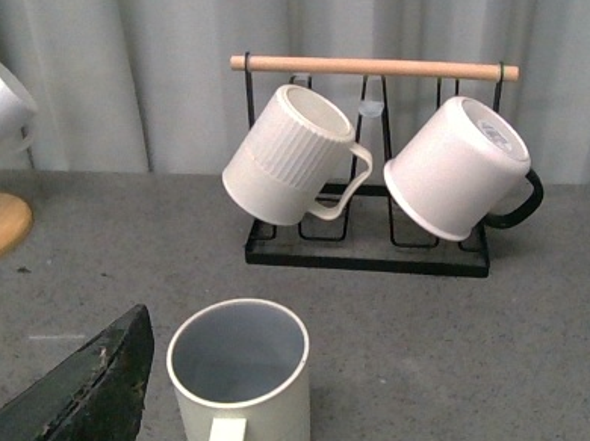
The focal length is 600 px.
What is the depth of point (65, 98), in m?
0.655
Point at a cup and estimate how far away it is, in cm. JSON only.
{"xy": [239, 352], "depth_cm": 39.7}
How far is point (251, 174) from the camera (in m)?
0.498
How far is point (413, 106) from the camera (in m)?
0.582
